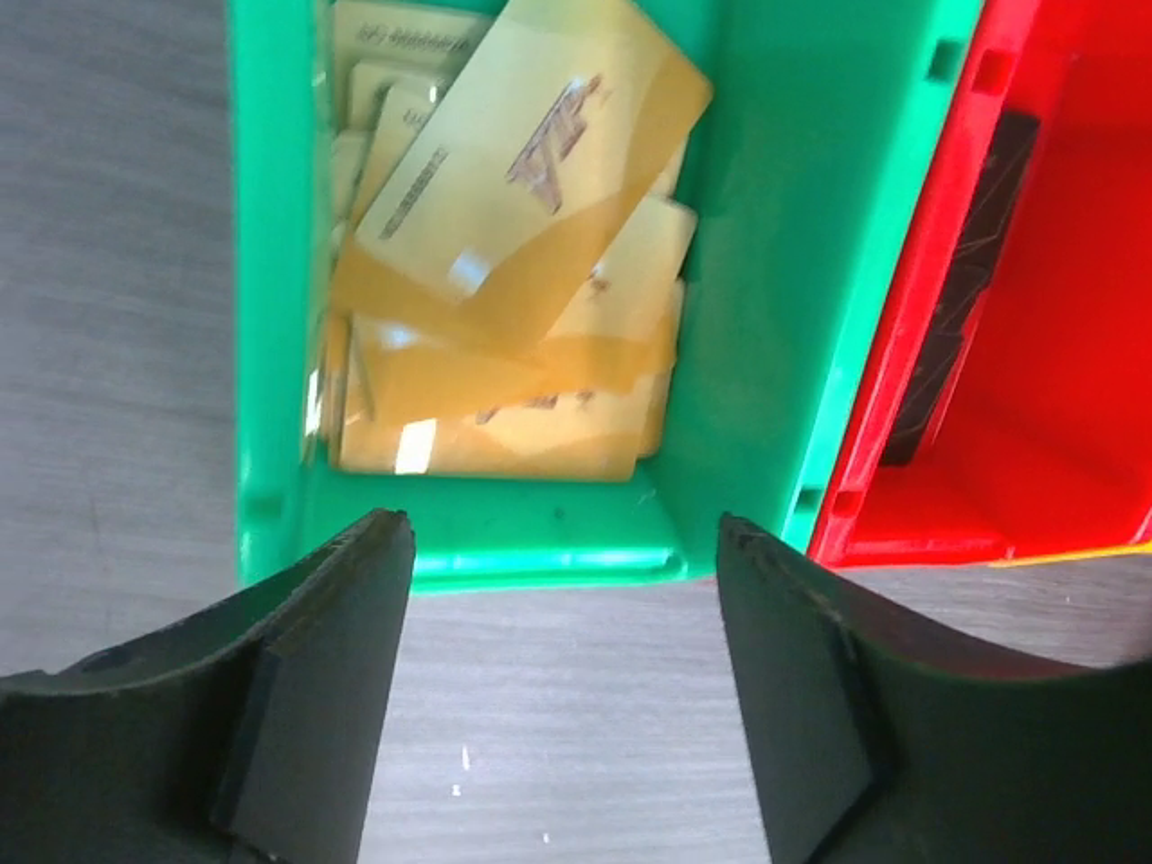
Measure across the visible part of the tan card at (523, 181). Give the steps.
Physical span ≈ 5.3 cm
Edge pixels: (430, 117), (610, 241)
Span in pixels = √((610 - 430)² + (241 - 117)²) = 219 px
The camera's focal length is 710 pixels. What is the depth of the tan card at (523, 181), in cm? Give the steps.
Depth = focal length · physical span / span in pixels = 710 · 5.3 / 219 = 17.2 cm
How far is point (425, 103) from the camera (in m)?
0.165
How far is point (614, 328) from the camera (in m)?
0.198
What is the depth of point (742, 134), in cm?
17.5
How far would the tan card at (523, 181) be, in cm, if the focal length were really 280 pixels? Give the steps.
Depth = focal length · physical span / span in pixels = 280 · 5.3 / 219 = 6.8 cm
